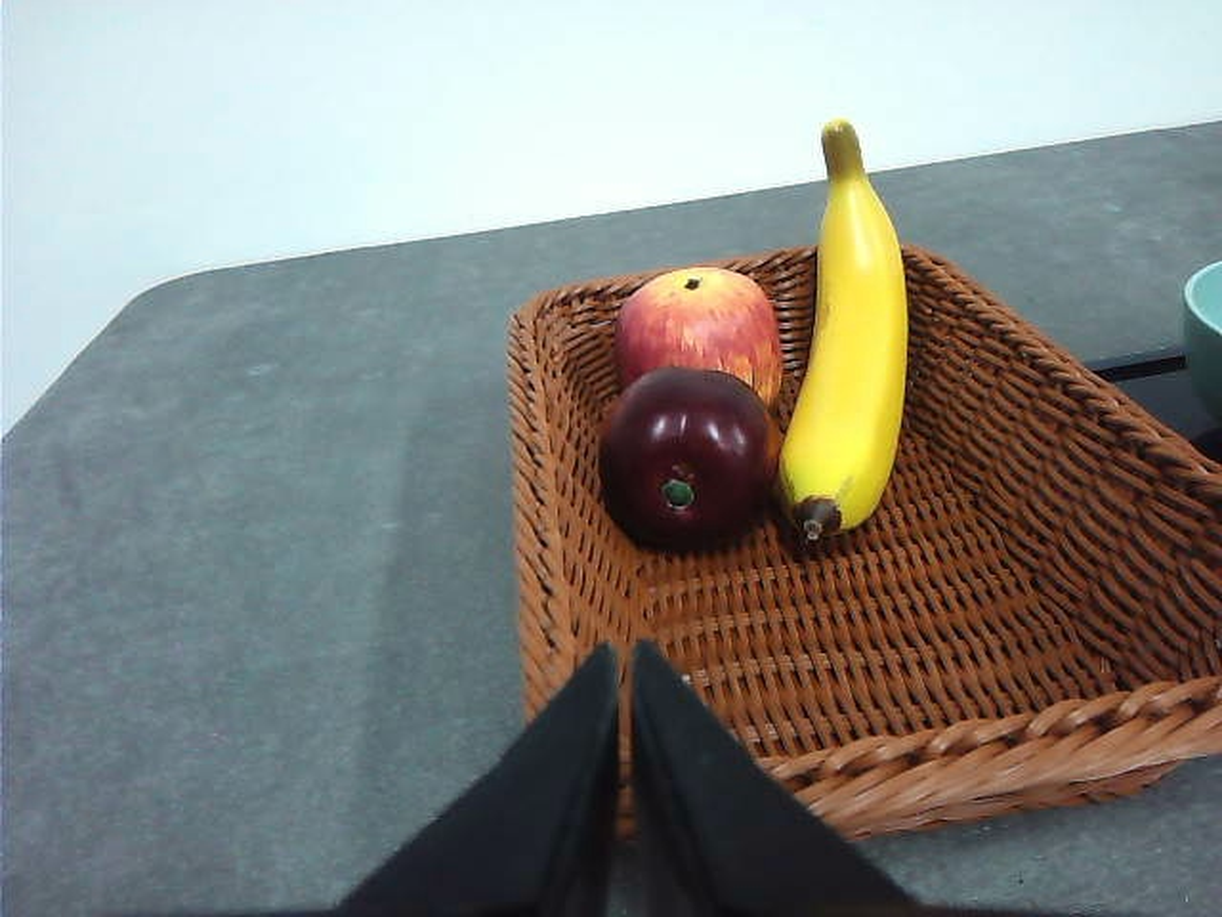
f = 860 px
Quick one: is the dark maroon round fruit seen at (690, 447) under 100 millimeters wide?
yep
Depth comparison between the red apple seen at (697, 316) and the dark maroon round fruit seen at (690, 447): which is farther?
The red apple lies farther out.
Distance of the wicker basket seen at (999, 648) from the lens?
Its depth is about 26.9 centimeters.
